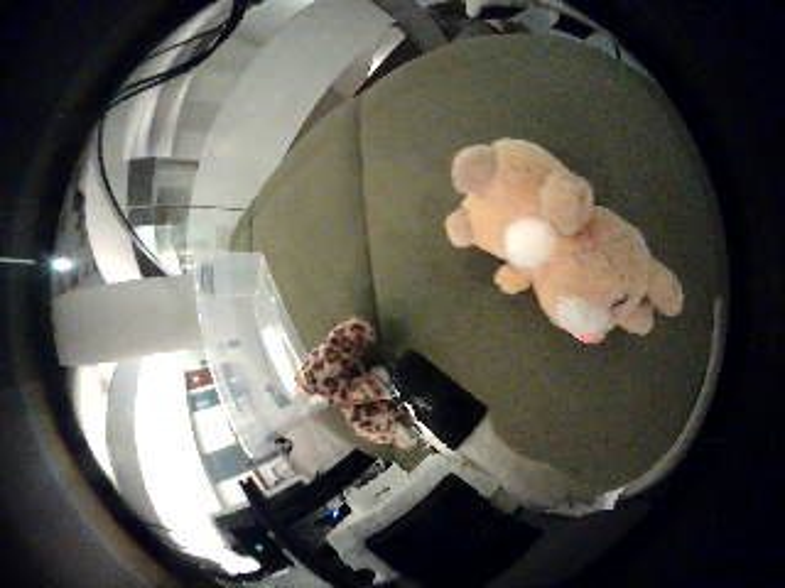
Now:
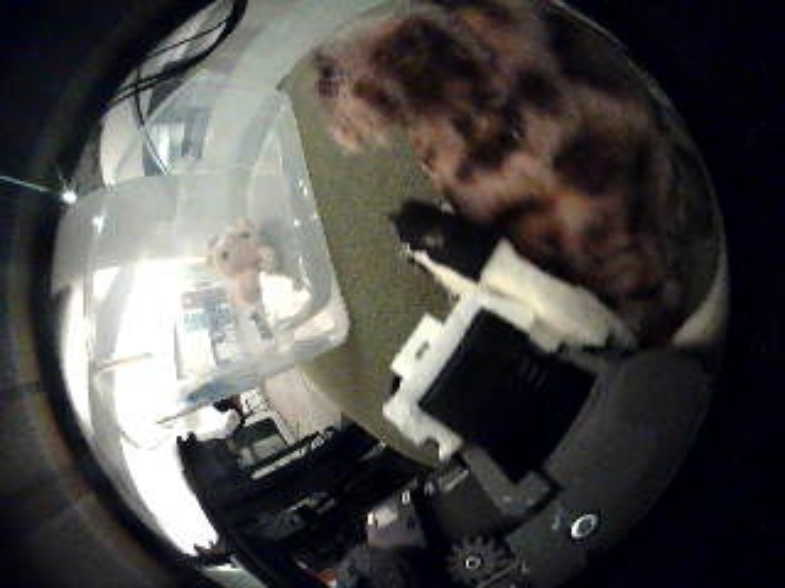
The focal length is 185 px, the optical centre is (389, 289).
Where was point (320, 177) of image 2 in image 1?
[301, 327]
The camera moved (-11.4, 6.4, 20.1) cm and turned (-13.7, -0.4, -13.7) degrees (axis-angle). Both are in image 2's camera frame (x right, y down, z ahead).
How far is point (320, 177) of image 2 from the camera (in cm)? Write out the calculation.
Match in image 1: (301, 327)
Lens distortion: too large to triangulate
Depth ≈ 16.7 cm
